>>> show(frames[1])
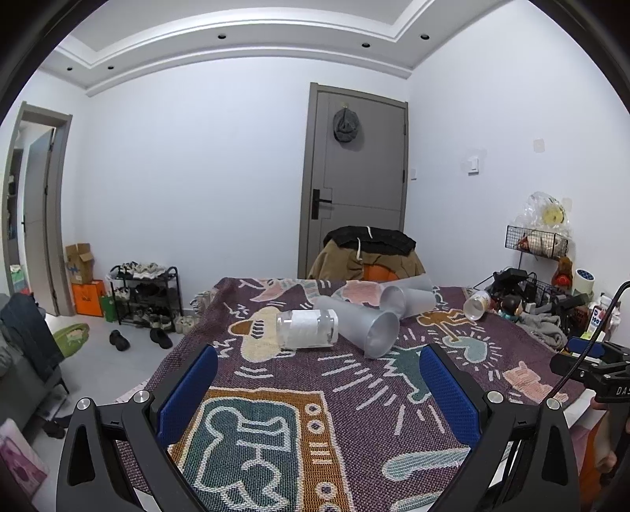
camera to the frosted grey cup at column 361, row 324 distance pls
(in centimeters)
approx. 39 centimetres
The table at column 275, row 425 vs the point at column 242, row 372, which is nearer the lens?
the table at column 275, row 425
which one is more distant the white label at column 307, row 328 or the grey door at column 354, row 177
the grey door
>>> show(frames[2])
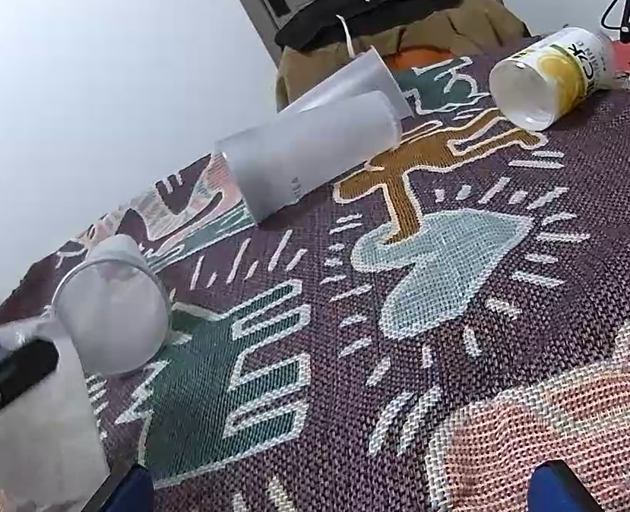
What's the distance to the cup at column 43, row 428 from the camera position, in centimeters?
approx. 18 centimetres
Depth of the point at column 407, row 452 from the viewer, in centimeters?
approx. 15 centimetres
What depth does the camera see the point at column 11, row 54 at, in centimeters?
approx. 153 centimetres
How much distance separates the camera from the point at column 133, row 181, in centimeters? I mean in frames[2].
approx. 188 centimetres
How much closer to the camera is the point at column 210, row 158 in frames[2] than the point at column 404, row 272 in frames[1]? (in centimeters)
65 centimetres
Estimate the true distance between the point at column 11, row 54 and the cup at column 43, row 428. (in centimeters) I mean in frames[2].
approx. 202 centimetres
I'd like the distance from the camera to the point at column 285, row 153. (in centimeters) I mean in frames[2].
approx. 37 centimetres
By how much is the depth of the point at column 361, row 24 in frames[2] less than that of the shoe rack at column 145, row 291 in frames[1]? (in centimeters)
61 centimetres
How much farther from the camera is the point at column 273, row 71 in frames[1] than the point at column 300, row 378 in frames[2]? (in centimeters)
124 centimetres
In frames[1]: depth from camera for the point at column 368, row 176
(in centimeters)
approx. 183 centimetres
